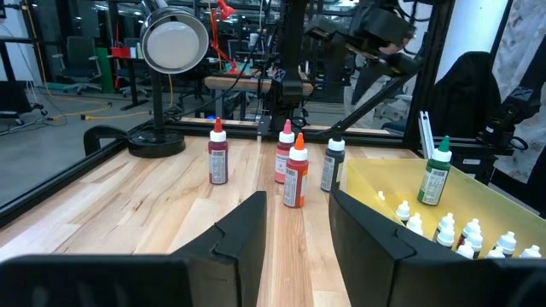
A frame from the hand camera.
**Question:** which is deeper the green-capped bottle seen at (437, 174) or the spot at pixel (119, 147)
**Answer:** The spot at pixel (119, 147) is farther.

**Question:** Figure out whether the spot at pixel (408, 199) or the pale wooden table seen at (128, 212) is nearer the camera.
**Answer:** The pale wooden table seen at (128, 212) is closer.

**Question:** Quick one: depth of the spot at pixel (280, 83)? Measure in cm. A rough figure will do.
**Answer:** About 68 centimeters.

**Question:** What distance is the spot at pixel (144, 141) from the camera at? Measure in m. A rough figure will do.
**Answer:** Maybe 0.61 meters.

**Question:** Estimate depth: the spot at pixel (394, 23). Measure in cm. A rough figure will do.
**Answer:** About 37 centimeters.

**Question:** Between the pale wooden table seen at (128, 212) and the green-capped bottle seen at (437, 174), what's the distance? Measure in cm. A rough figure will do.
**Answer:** Close to 49 centimeters.

